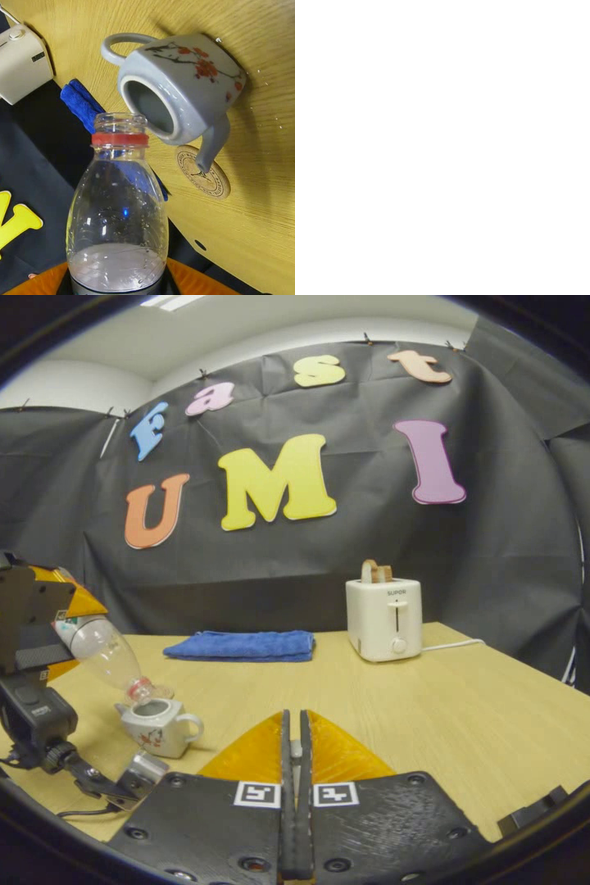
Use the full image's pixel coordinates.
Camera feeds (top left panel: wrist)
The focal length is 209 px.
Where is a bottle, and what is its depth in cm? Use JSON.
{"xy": [117, 235], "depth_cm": 9.9}
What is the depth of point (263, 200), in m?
0.188
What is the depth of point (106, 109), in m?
0.400
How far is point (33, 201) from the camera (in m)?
0.591
